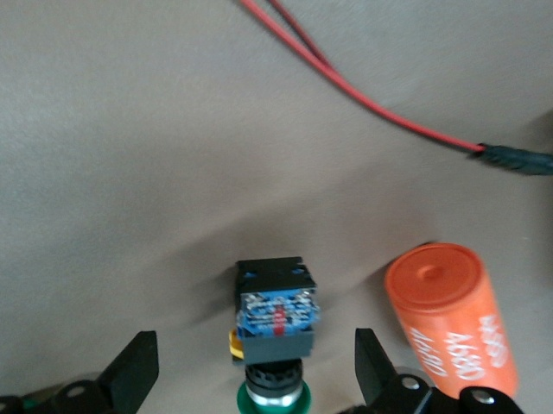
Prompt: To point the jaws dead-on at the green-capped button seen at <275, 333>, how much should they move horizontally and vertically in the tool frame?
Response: right: 9 mm; up: 10 mm

